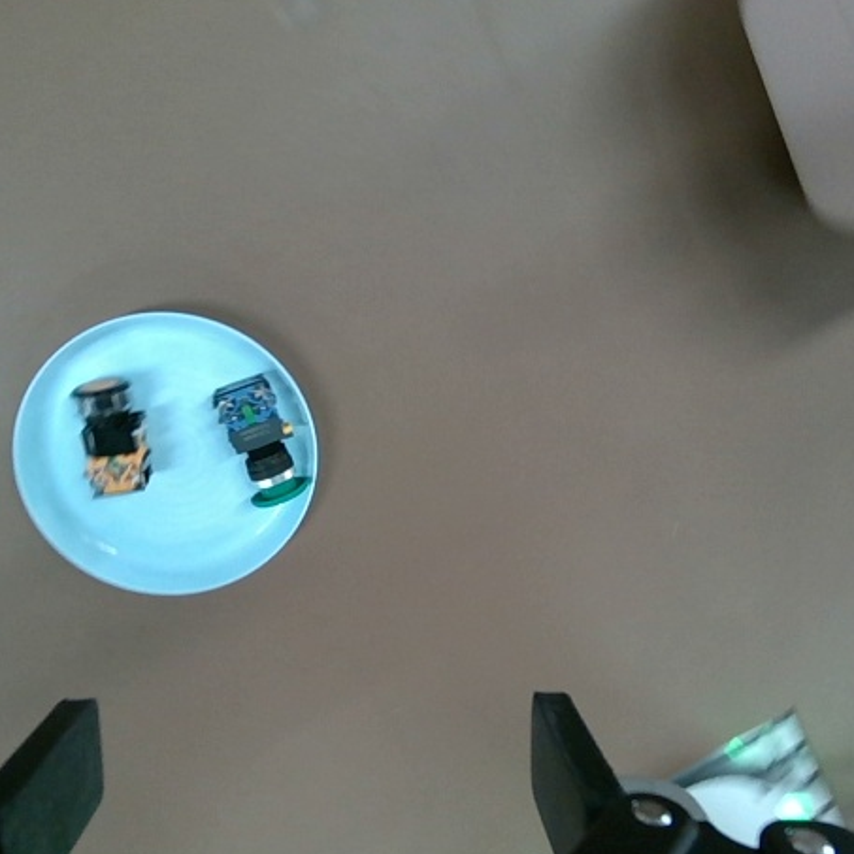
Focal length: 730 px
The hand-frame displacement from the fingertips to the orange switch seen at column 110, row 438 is 14 centimetres to the left, 4 centimetres up and 28 centimetres forward.
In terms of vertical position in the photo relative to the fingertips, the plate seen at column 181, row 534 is further up.
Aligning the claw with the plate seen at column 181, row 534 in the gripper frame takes 11 centimetres to the left and 3 centimetres down.
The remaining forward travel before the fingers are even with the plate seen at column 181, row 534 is 32 centimetres.
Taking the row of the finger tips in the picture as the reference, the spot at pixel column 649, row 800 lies below it.
